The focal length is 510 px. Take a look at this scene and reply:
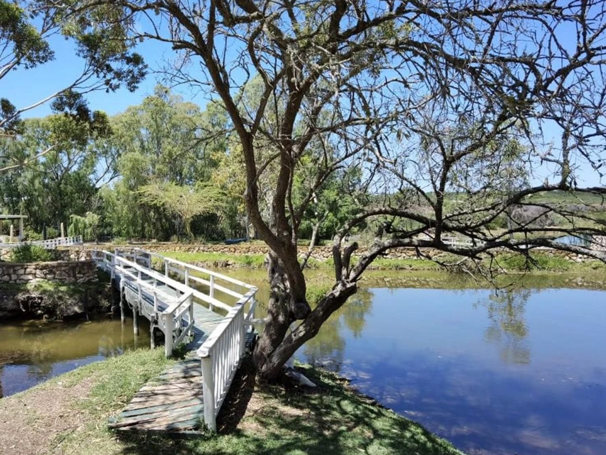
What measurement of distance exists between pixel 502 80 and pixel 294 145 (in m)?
2.66

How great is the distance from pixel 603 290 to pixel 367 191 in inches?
754

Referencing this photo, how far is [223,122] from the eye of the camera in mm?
37953

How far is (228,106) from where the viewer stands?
551 centimetres

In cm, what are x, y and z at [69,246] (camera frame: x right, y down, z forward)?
(-1407, 115, 3025)

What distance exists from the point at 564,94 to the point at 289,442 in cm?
399

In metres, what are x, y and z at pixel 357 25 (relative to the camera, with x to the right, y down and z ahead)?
(0.60, -2.23, 5.58)

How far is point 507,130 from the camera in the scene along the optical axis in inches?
213

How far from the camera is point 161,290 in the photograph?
12757 mm

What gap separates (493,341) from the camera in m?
12.1

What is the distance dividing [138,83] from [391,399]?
13297 millimetres

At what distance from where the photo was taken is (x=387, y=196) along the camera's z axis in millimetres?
6347

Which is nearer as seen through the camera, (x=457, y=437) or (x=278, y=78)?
(x=278, y=78)

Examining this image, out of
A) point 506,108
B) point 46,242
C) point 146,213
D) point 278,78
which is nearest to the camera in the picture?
point 506,108

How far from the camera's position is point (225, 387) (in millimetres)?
5731

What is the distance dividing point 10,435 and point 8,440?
0.12m

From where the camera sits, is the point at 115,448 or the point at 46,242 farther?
the point at 46,242

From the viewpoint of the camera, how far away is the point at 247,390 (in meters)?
6.42

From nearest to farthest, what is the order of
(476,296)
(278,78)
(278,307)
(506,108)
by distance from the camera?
(506,108), (278,78), (278,307), (476,296)

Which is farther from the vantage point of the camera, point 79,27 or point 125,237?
point 125,237

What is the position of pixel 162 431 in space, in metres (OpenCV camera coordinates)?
(-1.33, 1.92, 4.75)

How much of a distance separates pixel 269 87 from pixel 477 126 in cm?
225

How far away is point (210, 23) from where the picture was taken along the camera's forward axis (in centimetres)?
539
